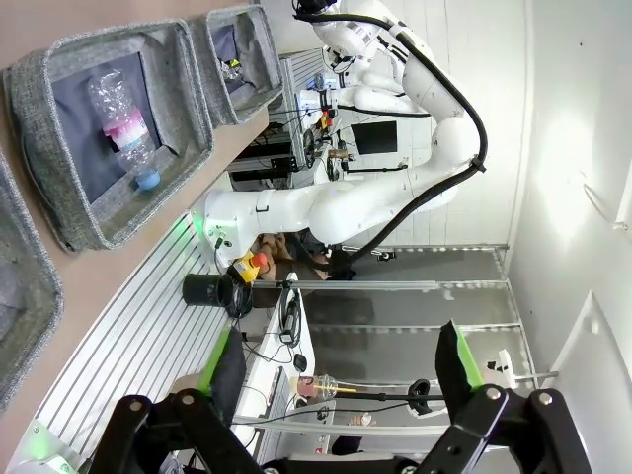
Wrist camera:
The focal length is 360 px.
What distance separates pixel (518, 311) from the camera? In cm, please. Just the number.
321.6
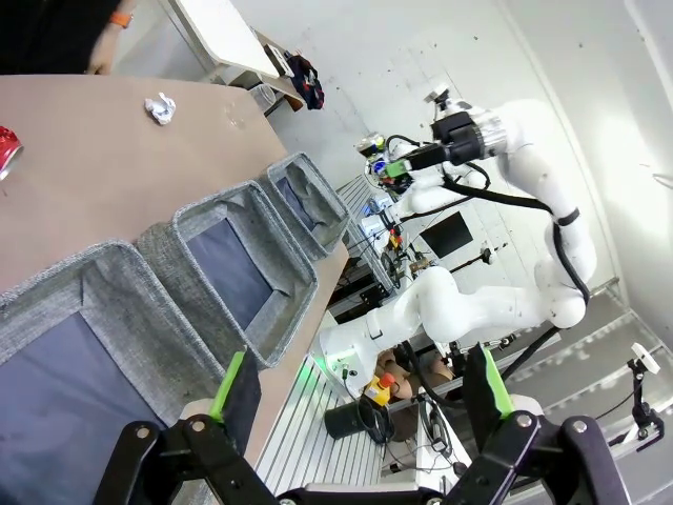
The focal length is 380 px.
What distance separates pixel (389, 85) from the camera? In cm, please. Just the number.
329.1
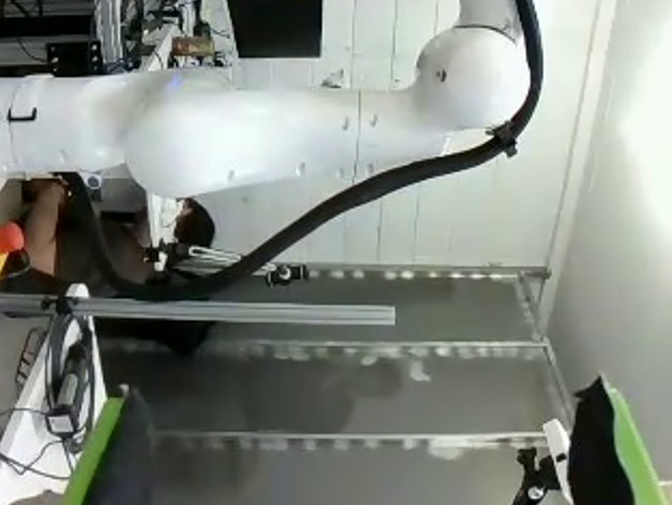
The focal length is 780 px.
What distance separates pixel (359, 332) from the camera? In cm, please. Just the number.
388.0
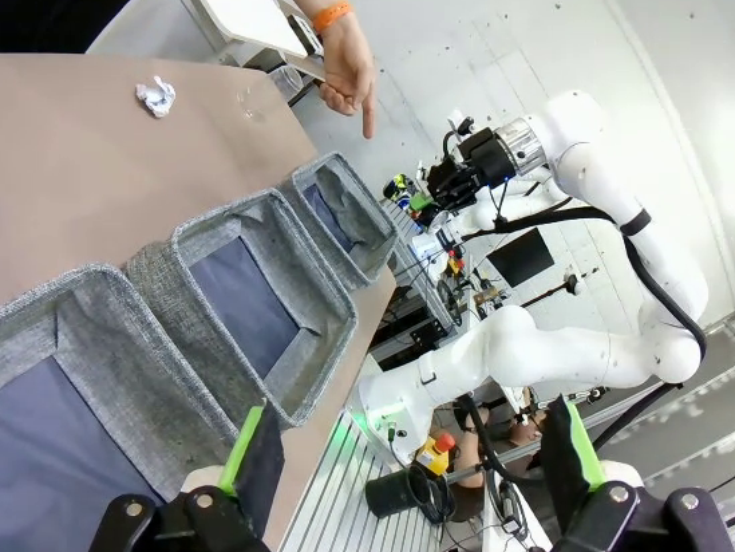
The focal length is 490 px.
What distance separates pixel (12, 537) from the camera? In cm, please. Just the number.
21.9
